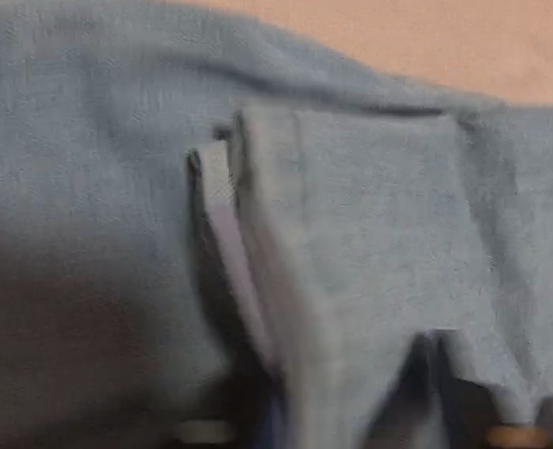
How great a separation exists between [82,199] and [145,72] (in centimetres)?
3.5

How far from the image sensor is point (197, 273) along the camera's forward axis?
11.9 cm

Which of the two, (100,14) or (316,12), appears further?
(316,12)

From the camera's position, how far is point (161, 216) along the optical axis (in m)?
0.12

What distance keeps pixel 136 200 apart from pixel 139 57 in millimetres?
36

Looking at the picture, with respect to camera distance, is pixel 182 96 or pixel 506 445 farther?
pixel 182 96

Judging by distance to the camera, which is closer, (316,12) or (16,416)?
(16,416)

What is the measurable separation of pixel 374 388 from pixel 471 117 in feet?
0.33

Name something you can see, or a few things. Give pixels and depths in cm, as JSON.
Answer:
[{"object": "pants", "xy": [1, 209], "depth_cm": 9.9}]

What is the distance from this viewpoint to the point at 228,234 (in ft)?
0.38

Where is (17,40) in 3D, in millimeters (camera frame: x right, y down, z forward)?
(-68, -45, 105)

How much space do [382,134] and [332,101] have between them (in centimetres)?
1.8

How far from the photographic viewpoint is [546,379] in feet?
0.50

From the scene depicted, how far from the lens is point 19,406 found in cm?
9.1

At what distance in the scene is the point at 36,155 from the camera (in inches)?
4.09

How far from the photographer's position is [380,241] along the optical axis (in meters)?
0.13

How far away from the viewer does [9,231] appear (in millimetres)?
100

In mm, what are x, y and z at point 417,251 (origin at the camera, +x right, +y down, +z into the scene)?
(41, 8, 137)
